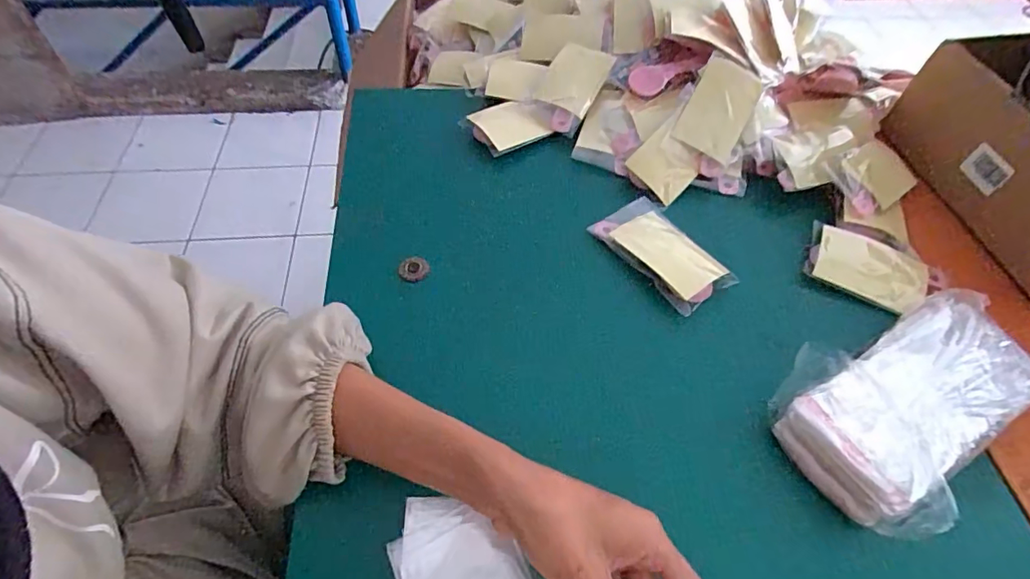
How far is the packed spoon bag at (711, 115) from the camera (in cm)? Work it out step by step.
Edge pixels: (740, 65), (698, 151)
Real size ≈ 9.2 cm
Size in pixels = √((740 - 698)² + (151 - 65)²) = 96 px
Focal length ≈ 500 px
Distance from the camera = focal length · real size / size in pixels = 500 · 9.2 / 96 = 47.9 cm
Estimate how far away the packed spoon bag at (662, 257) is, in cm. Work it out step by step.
Edge pixels: (614, 211), (709, 296)
Real size ≈ 11.3 cm
Size in pixels = √((709 - 614)² + (296 - 211)²) = 127 px
Distance from the camera = focal length · real size / size in pixels = 500 · 11.3 / 127 = 44.5 cm
